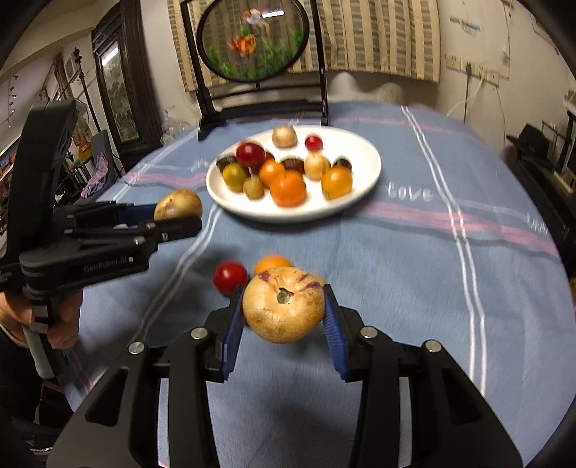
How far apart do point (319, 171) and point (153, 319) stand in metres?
0.27

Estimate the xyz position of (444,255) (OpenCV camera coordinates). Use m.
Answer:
(0.167, 0.021, 0.188)

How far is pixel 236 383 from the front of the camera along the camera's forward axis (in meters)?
0.14

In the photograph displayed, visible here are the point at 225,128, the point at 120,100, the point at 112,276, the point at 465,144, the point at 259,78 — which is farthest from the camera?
the point at 120,100

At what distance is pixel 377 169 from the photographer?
25.6 centimetres

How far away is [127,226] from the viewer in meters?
0.16

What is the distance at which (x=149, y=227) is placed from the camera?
126 mm

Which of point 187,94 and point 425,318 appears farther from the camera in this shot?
point 187,94

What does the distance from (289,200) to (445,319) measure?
0.685 ft

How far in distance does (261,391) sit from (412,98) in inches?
49.11

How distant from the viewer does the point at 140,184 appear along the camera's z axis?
397mm

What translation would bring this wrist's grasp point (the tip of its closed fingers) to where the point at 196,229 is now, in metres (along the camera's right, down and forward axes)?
(-0.072, -0.041, 0.037)

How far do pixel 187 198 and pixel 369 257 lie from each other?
175mm

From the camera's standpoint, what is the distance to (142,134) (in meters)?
1.26

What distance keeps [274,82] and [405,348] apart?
128.4 centimetres

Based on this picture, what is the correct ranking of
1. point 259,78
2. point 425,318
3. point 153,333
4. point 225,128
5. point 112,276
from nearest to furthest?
1. point 112,276
2. point 425,318
3. point 153,333
4. point 259,78
5. point 225,128

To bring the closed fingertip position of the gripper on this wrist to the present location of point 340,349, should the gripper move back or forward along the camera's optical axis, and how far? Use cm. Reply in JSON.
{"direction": "back", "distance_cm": 5.5}

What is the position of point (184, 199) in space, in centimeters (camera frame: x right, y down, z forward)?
(-8.2, -2.9, 16.6)

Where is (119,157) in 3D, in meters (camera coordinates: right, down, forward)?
(-1.522, -0.714, 1.525)

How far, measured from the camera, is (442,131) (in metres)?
0.38

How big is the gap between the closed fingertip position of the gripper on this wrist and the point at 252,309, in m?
0.03

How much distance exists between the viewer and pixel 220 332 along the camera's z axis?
0.261 ft

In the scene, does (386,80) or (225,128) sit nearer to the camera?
(225,128)

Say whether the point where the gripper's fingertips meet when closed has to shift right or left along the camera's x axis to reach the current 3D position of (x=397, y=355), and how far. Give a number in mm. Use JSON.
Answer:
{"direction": "right", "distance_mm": 38}

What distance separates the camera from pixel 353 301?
0.18m

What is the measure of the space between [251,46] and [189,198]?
0.50 m
